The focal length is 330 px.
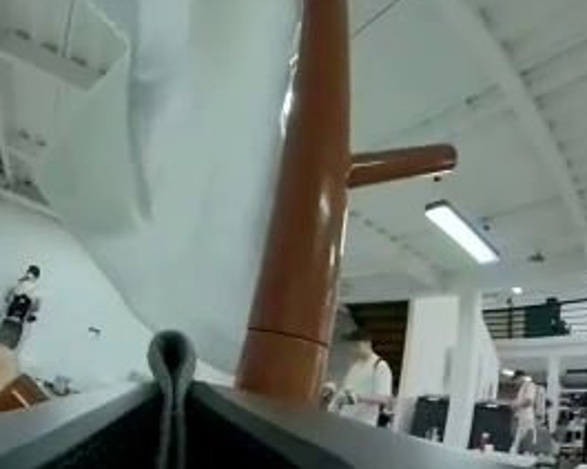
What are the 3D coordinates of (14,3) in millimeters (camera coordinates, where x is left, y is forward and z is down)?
(1656, 1353, -1535)

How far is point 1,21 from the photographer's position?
143.6cm

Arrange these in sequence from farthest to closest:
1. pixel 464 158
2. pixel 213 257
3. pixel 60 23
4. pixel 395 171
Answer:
1. pixel 464 158
2. pixel 60 23
3. pixel 395 171
4. pixel 213 257

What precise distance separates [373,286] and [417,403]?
1.600 meters

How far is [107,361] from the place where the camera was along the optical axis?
410.1 cm

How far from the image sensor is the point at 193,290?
0.476 ft

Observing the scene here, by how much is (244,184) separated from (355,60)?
1954 mm

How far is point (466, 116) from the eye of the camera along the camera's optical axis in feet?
6.741

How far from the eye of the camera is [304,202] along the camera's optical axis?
0.149 metres

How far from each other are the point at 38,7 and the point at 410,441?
8.341 ft

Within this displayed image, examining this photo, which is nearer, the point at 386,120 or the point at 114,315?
the point at 386,120

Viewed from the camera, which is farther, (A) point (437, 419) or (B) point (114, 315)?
(B) point (114, 315)

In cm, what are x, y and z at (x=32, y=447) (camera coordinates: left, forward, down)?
(5.4, 5.2, 5.1)

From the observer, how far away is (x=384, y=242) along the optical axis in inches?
148.41

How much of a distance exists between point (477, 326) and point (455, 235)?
154.0 centimetres

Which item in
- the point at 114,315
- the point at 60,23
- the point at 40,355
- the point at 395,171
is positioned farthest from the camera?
the point at 114,315

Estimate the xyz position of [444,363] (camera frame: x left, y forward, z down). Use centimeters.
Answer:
(-189.7, 411.5, 154.9)

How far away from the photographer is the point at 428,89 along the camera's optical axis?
1.934 metres

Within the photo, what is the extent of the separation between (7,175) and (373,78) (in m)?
4.535

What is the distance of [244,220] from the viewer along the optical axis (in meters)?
0.151

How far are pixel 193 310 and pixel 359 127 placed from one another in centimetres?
236.0

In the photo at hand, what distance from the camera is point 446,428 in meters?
3.515

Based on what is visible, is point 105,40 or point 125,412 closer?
point 125,412
